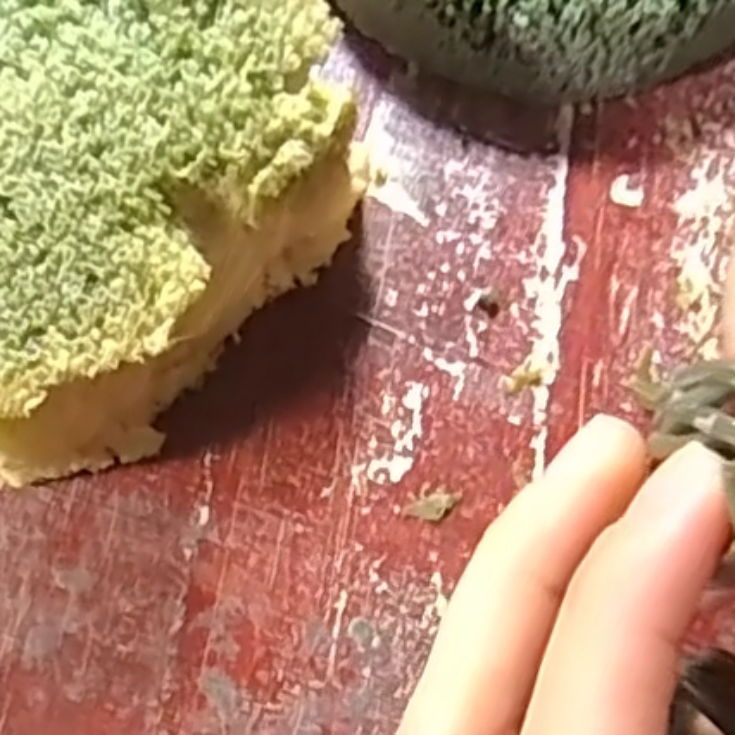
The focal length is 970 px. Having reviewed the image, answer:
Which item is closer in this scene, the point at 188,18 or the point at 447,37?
the point at 188,18

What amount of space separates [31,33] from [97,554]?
9.1 centimetres

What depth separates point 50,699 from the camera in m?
0.17

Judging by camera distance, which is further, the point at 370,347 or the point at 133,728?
the point at 370,347

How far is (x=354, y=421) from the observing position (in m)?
0.19

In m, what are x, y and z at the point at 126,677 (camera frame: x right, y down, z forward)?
(-0.044, 0.057, 0.170)

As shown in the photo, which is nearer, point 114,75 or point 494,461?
point 114,75

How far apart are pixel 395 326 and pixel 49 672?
3.73 inches

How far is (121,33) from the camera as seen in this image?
0.541ft

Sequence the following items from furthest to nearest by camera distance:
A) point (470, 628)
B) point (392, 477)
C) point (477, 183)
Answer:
point (477, 183) > point (392, 477) > point (470, 628)

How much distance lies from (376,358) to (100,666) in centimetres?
8.0

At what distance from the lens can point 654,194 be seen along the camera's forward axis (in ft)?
0.69

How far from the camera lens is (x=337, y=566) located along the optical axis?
0.18 meters

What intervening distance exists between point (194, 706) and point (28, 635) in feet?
0.11

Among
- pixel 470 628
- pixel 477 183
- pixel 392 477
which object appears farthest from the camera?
pixel 477 183

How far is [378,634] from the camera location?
0.582 ft

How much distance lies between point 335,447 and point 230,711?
5.4cm

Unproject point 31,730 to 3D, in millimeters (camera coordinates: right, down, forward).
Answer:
(-61, 66, 165)

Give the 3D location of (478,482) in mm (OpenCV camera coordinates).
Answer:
(21, 23, 189)

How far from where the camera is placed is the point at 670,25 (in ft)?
0.67

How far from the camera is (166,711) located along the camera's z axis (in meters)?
0.17

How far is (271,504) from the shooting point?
0.600ft
